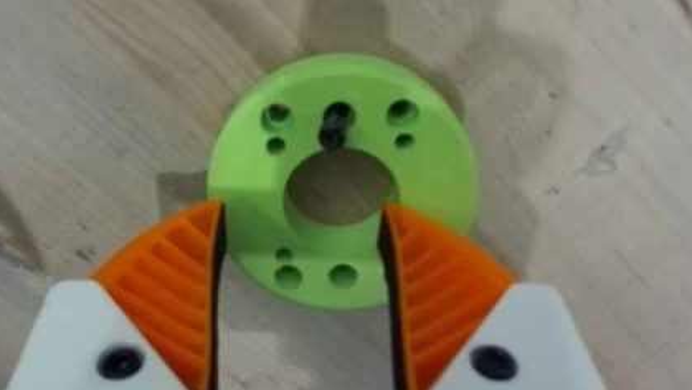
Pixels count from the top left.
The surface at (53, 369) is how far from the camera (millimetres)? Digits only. 131
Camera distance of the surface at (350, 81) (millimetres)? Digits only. 184
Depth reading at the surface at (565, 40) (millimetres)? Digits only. 199
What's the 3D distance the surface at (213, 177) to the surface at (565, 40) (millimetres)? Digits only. 120
